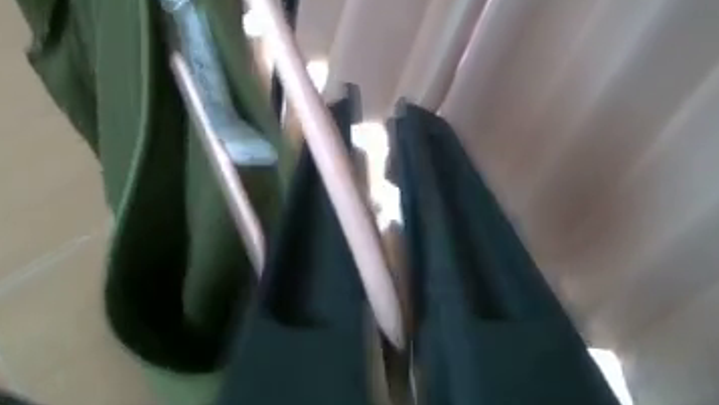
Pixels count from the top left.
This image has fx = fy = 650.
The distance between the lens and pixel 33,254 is 1113 mm.
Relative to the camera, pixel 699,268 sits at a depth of 797 mm.
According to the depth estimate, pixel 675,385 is 962 mm from the camera.
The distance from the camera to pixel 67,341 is 1054 mm.
